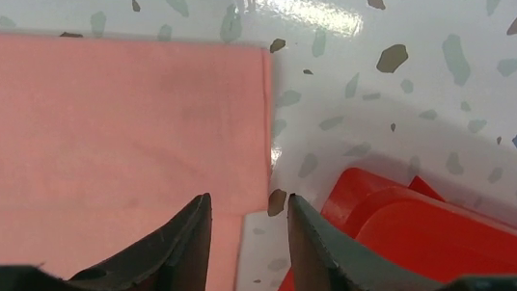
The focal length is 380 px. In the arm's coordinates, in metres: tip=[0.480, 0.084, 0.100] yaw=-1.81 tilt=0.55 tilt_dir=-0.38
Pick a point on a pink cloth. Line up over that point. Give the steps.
Pink cloth: pixel (73, 144)
Spot straight below the gripper: (238, 138)
Gap right in the image ≈ -0.097 m
Gap up in the image ≈ -0.001 m
Image right, in the arm's axes = (cos(yaw), sin(yaw)) = (cos(-1.81), sin(-1.81)) = (-0.237, -0.972)
Image up, in the arm's axes = (-sin(yaw), cos(yaw)) = (0.972, -0.237)
Move = gap right × image right + gap up × image up = -0.097 × (-0.237, -0.972) + (-0.001) × (0.972, -0.237) = (0.022, 0.095) m
Target = tip + move = (0.480, 0.084) + (0.022, 0.095) = (0.502, 0.179) m
Length of the move = √(0.022² + 0.095²) = 0.098 m
Already lined up (within 0.02 m)? 0.098 ≥ 0.02, so no
